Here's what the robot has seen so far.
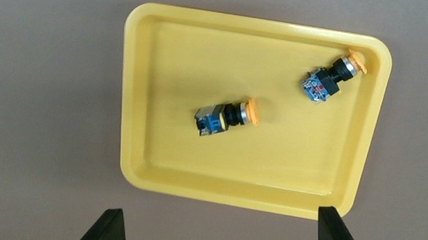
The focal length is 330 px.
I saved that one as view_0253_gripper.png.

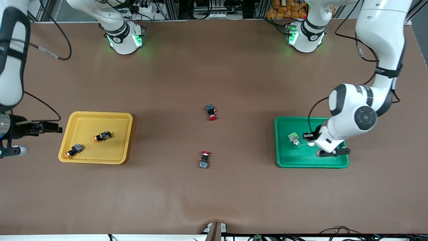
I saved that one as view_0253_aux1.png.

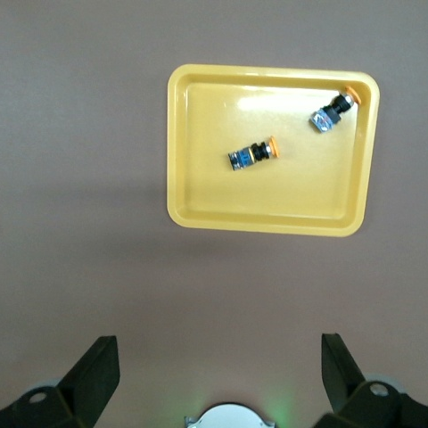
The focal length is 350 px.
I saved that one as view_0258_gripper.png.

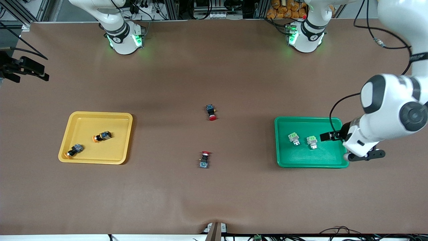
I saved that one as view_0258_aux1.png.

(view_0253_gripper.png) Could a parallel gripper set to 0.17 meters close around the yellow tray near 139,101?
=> no
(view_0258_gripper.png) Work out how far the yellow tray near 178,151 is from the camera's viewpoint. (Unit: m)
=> Maybe 0.578 meters.
